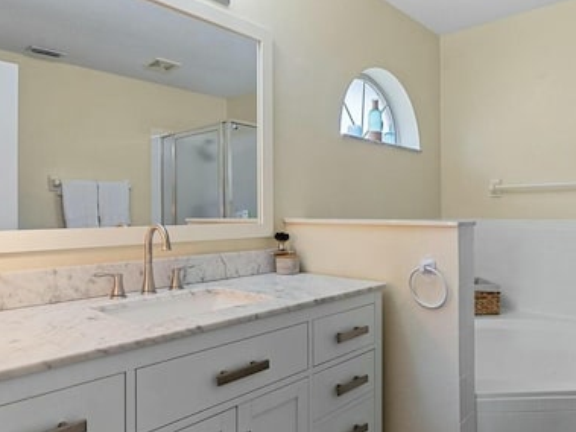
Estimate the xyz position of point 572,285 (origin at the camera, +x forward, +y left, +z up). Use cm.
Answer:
(261, -167, -40)

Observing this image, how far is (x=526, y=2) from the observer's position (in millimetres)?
2694

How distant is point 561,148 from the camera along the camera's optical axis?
8.87 feet

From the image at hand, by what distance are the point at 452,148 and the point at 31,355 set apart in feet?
9.59

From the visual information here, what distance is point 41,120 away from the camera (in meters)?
1.43

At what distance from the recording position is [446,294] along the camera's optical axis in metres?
1.56

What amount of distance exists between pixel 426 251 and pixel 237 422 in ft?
2.76

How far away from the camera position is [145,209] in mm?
1669

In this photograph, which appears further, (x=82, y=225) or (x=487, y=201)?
(x=487, y=201)

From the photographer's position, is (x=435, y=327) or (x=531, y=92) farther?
(x=531, y=92)

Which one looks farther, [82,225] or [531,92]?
[531,92]

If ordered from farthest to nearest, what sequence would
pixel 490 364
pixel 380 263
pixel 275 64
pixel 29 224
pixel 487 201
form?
pixel 487 201 > pixel 490 364 > pixel 275 64 > pixel 380 263 > pixel 29 224

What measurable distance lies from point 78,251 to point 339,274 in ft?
3.19

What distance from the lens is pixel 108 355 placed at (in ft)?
3.21

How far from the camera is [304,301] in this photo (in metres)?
1.40

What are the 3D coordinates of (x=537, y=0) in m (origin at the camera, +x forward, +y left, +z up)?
(2.67, -1.52, 1.31)

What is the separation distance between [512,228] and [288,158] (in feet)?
5.35

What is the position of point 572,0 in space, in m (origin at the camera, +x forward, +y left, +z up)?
(2.63, -1.72, 1.30)

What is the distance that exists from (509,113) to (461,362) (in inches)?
78.5

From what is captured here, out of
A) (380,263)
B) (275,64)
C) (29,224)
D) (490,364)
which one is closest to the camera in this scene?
(29,224)

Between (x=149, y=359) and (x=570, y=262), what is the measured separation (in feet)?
8.29

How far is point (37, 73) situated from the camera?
4.67 ft

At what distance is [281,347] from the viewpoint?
4.41ft
